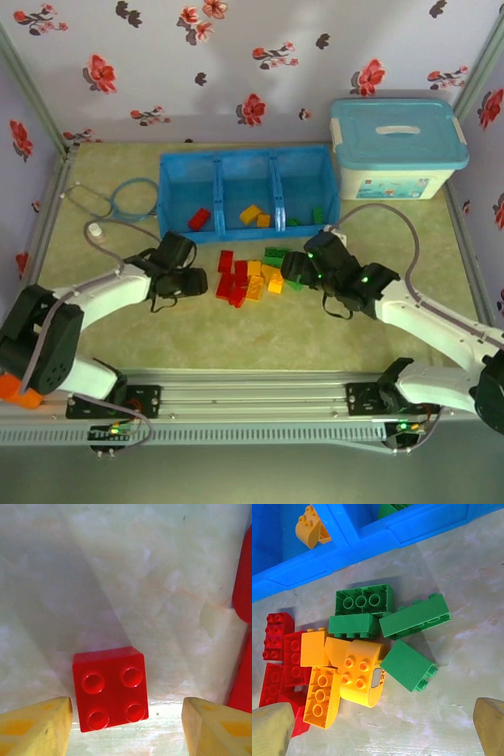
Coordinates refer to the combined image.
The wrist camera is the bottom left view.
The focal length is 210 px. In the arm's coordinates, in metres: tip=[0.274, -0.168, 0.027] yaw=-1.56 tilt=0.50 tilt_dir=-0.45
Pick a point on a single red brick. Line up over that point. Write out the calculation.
Single red brick: pixel (109, 687)
Spot straight below the gripper: (126, 694)
Error right in the image ≈ -0.008 m
Error up in the image ≈ 0.004 m
Image right, in the arm's axes = (cos(yaw), sin(yaw)) = (cos(-1.56), sin(-1.56)) = (0.011, -1.000)
Image up, in the arm's axes = (-sin(yaw), cos(yaw)) = (1.000, 0.011)
Move = error right × image right + error up × image up = -0.008 × (0.011, -1.000) + 0.004 × (1.000, 0.011) = (0.004, 0.008) m
Target = tip + move = (0.274, -0.168) + (0.004, 0.008) = (0.278, -0.160) m
Length of the move = √(0.004² + 0.008²) = 0.009 m
Lined up before moving (within 0.02 m)? 0.009 < 0.02, so yes
